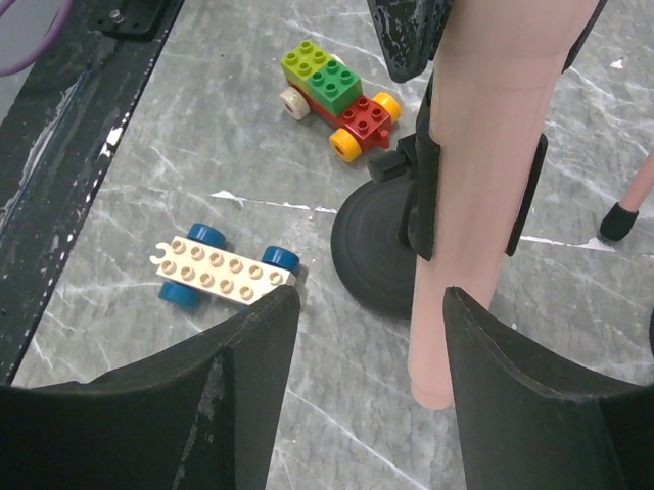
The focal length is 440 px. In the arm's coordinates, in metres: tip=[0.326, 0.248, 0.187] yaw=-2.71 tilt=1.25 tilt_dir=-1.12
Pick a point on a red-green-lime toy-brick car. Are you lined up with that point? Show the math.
Red-green-lime toy-brick car: at (323, 91)
Going straight down, the gripper lands at: (392, 362)
Gap right in the picture ≈ -0.052 m
Gap up in the picture ≈ 0.201 m
Picture right, in the arm's axes = (cos(yaw), sin(yaw)) = (cos(-2.71), sin(-2.71)) = (-0.908, -0.418)
Picture up, in the arm's axes = (-sin(yaw), cos(yaw)) = (0.418, -0.908)
Move = gap right · picture right + gap up · picture up = -0.052 · (-0.908, -0.418) + 0.201 · (0.418, -0.908) = (0.131, -0.161) m
Target = tip + move = (0.326, 0.248) + (0.131, -0.161) = (0.457, 0.087) m
Distance to move = √(0.131² + (-0.161)²) = 0.208 m
Lined up (within 0.02 m)? 0.208 ≥ 0.02, so no
